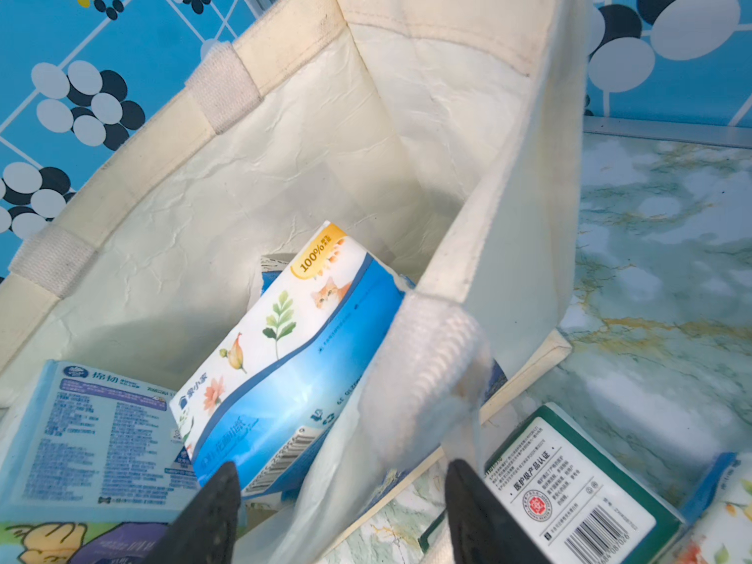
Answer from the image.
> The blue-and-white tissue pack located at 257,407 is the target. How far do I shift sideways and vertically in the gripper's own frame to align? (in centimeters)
left: 3.8, down: 3.2
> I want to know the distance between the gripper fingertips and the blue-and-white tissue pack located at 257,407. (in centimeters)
7.6
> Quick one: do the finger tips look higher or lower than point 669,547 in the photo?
higher
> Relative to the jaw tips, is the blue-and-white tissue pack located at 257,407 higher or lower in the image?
higher
